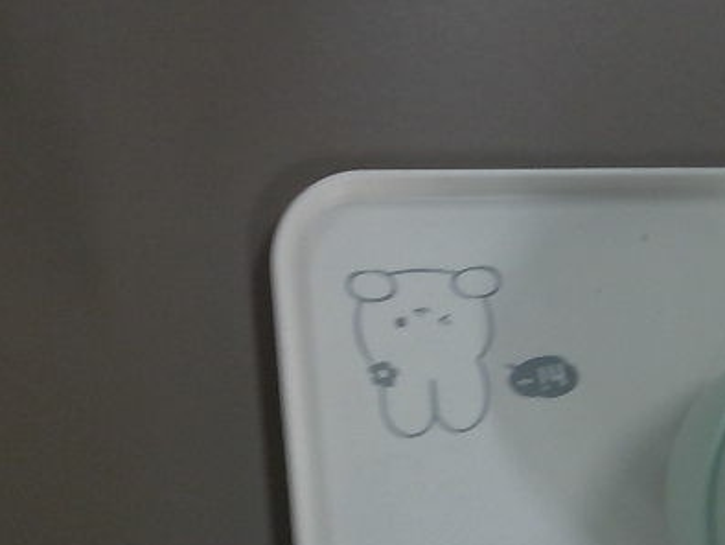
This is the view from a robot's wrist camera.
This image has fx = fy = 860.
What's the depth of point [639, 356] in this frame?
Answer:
That's 0.341 m.
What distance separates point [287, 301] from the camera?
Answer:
Roughly 0.302 m from the viewpoint.
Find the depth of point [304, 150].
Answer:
I'd say 0.312 m.
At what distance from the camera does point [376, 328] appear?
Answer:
Depth: 0.315 m.
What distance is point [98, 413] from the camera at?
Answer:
0.290 m from the camera.
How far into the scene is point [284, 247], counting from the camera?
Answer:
About 0.300 m from the camera.
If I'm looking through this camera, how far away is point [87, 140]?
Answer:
It's about 0.293 m away.
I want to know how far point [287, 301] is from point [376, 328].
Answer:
Approximately 0.035 m.
